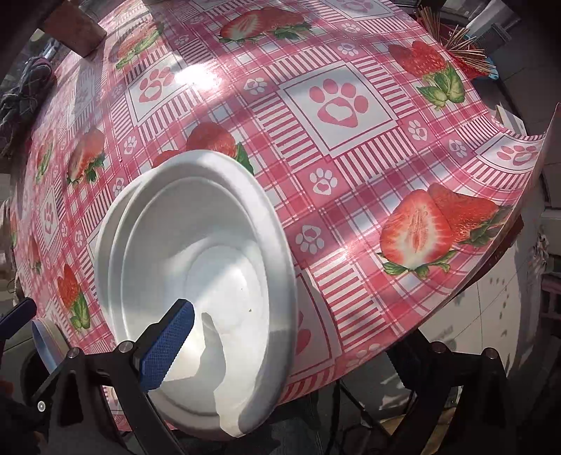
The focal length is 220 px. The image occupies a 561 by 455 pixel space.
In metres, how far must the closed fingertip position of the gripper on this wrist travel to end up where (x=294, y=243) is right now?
0.041

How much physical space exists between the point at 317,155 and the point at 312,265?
79 mm

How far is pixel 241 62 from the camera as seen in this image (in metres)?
0.144

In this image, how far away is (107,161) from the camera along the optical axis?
0.159 metres

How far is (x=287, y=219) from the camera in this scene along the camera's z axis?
0.494 ft

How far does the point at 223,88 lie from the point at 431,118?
182 millimetres

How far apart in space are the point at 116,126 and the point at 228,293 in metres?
0.210

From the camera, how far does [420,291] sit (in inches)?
5.51

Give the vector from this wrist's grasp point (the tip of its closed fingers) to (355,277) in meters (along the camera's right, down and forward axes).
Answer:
(0.051, -0.009, 0.017)

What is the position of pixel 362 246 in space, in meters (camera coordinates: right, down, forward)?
(0.057, 0.005, 0.146)

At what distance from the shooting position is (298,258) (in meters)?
0.151

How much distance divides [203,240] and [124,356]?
0.097m

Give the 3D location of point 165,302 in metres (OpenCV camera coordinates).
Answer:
(-0.090, 0.049, 0.147)

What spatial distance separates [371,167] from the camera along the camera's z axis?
0.142m

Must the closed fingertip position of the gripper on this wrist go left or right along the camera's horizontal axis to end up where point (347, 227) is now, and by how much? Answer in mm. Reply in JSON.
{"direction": "right", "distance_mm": 45}

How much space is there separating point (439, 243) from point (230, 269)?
0.159 metres

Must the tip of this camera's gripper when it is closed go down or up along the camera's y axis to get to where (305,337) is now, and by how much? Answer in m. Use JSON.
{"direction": "down", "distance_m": 0.037}

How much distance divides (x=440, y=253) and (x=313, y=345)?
4.87 inches

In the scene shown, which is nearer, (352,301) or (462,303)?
(352,301)

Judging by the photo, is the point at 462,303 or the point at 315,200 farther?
the point at 462,303

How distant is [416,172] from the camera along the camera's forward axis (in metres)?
0.138

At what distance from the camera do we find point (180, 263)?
0.148 metres

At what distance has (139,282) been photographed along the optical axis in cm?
14.0

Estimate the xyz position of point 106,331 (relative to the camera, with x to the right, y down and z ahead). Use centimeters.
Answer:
(-20.2, 10.7, 17.3)

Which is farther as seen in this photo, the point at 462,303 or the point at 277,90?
the point at 462,303
